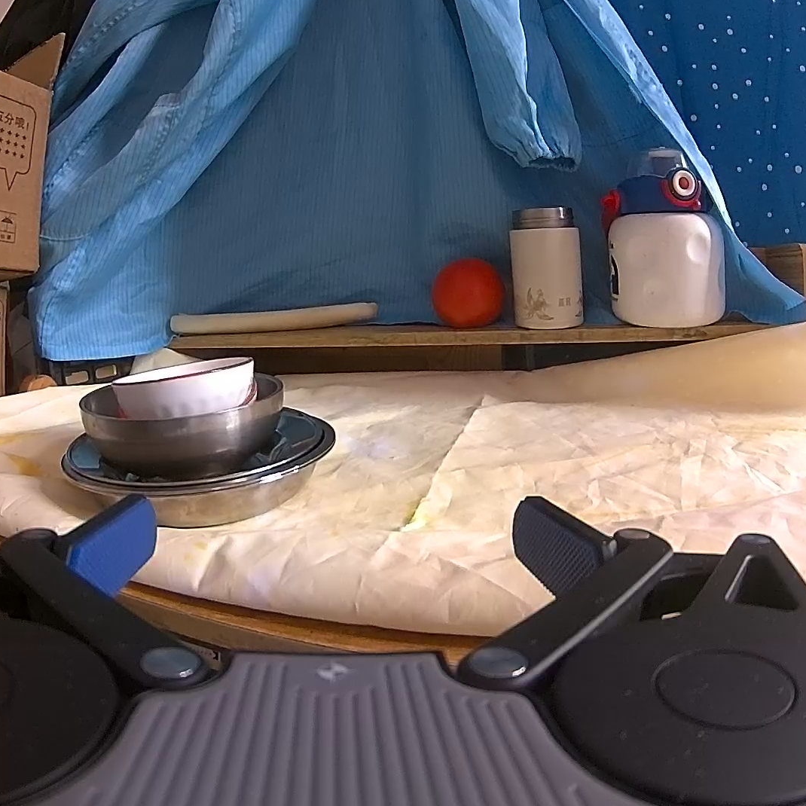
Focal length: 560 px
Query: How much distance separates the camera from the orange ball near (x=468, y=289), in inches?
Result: 20.2 in
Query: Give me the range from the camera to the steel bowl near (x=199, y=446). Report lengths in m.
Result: 0.285 m
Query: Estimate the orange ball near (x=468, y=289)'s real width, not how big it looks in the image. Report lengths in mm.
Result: 70 mm
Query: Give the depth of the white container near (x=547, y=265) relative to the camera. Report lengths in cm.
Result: 46.6 cm
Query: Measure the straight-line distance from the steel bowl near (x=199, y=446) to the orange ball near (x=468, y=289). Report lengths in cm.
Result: 32.0 cm
